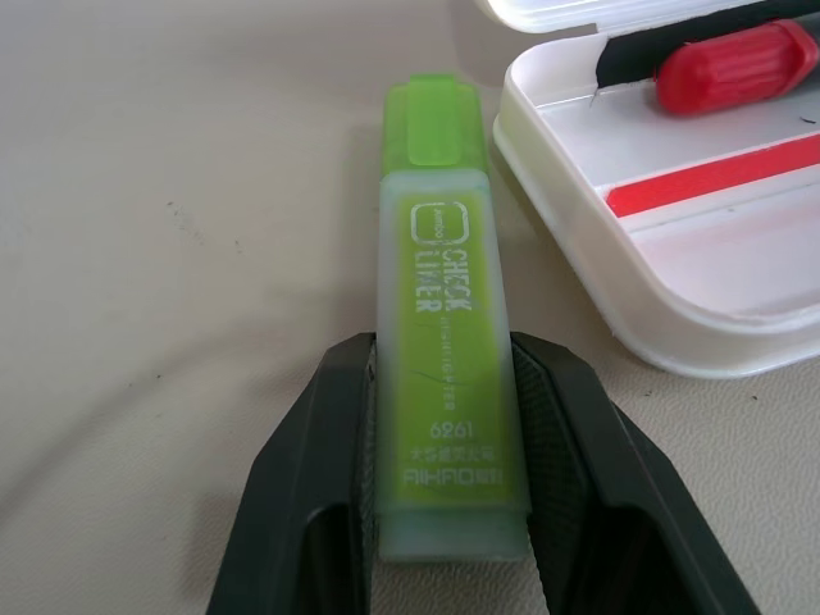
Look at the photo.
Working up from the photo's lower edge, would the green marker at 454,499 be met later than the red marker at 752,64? no
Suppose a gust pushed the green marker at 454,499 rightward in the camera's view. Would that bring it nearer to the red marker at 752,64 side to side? yes
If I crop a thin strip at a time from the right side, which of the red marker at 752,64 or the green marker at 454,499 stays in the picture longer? the green marker
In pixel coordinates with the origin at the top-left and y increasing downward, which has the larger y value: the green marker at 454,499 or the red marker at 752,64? the green marker
